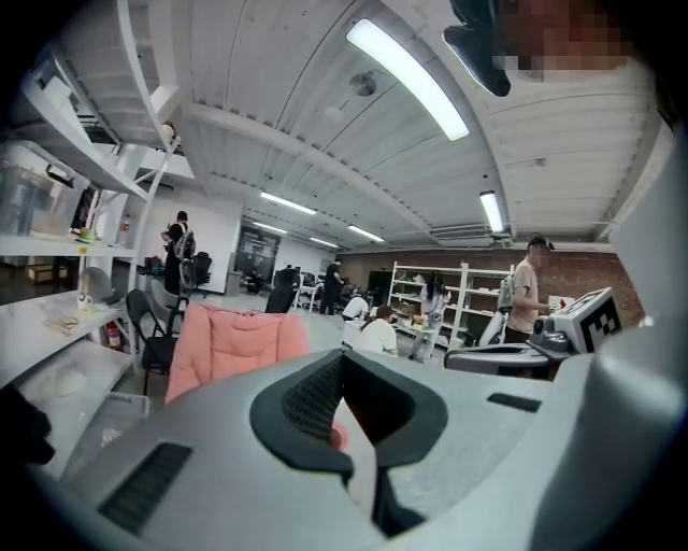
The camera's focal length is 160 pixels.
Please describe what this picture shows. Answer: The picture is a wide-angle view over a gripper into a spacious indoor workspace, with several people, chairs, shelving units and long ceiling lights.
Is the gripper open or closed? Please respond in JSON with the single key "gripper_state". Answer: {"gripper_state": "open"}
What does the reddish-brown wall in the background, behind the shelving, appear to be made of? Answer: Brick
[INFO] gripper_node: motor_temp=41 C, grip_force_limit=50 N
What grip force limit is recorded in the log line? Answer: The recorded grip force limit is 50 N.
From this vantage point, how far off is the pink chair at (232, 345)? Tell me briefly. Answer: Close to 0.67 m.
